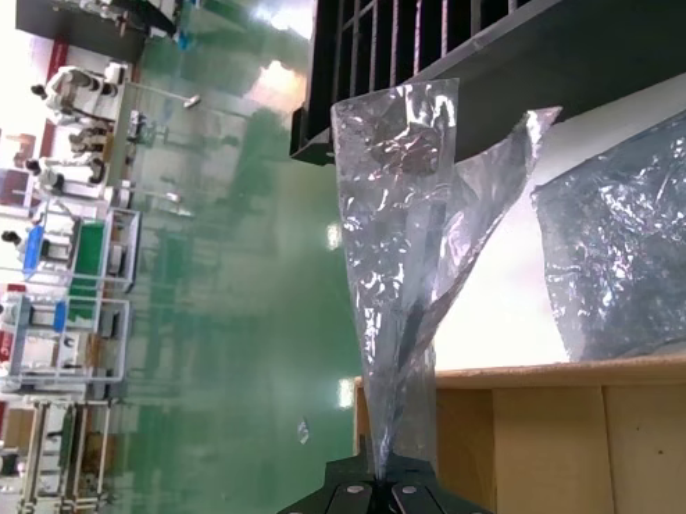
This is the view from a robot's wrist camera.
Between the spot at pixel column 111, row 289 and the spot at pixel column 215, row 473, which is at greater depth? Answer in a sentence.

The spot at pixel column 111, row 289, it's more distant.

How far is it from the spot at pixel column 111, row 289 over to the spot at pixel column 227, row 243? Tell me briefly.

About 9.5 feet.

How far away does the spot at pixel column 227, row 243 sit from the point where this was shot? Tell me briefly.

12.4 feet.

